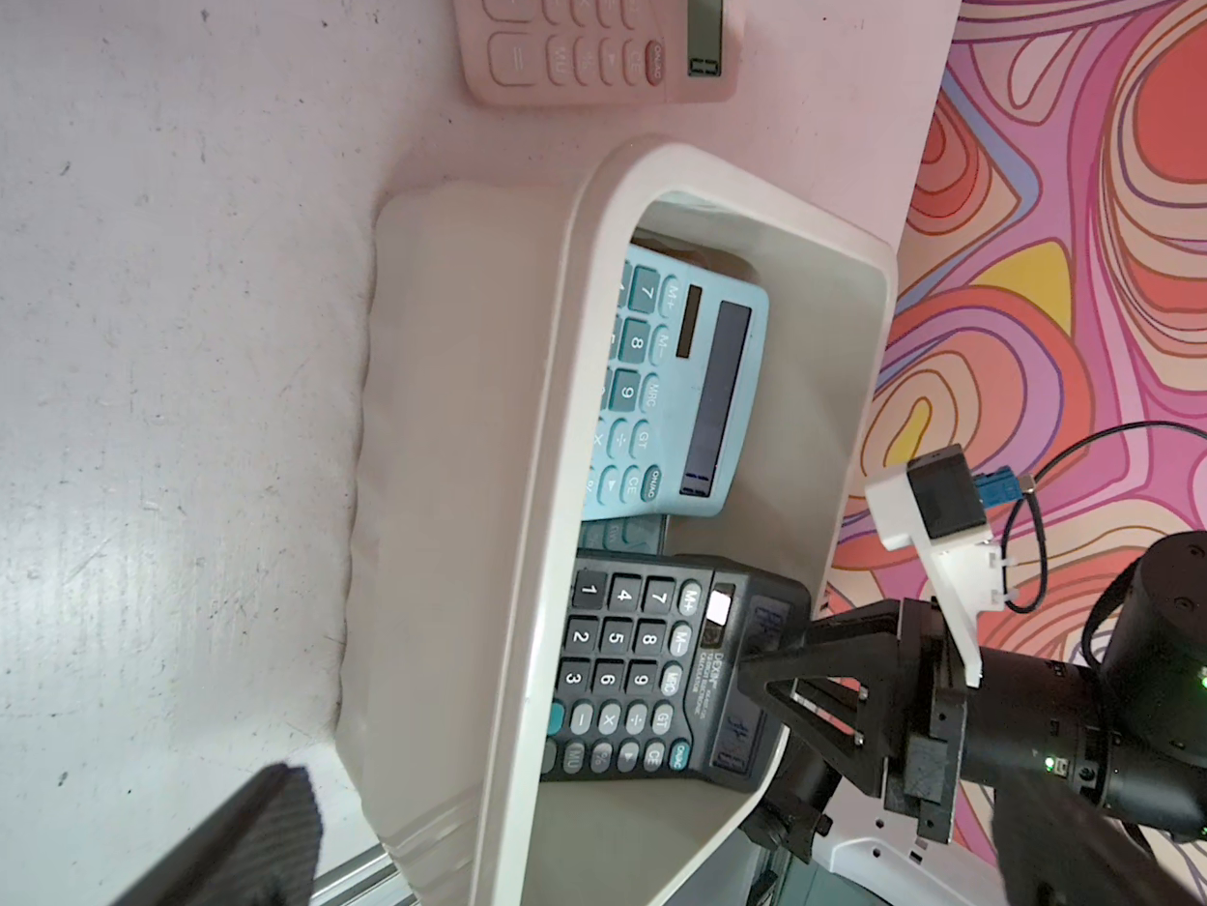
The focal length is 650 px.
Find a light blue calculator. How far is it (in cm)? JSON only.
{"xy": [690, 314], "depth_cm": 31.2}
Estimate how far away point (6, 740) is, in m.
0.206
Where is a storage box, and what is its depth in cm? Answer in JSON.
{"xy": [484, 262], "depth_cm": 19.0}
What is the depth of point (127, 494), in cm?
21.3
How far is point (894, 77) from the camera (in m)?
0.579
